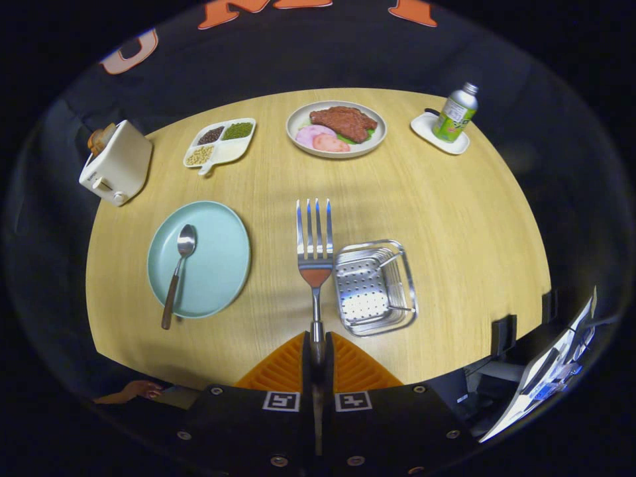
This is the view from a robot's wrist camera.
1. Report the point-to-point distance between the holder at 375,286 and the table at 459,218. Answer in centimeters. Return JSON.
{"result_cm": 19.9}
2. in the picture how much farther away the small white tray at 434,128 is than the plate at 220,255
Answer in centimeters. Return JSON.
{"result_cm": 6.1}
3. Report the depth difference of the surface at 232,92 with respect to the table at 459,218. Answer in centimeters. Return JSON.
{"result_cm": 20.2}
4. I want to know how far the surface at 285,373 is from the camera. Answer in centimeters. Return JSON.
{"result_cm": 8.4}
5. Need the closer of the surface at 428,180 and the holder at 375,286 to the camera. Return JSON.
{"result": "holder at 375,286"}
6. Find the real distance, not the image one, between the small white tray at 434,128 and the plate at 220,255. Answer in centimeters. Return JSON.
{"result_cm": 51.7}
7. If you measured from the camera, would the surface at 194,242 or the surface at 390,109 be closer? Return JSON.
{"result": "surface at 194,242"}
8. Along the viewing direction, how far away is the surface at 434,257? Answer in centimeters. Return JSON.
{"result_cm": 29.6}
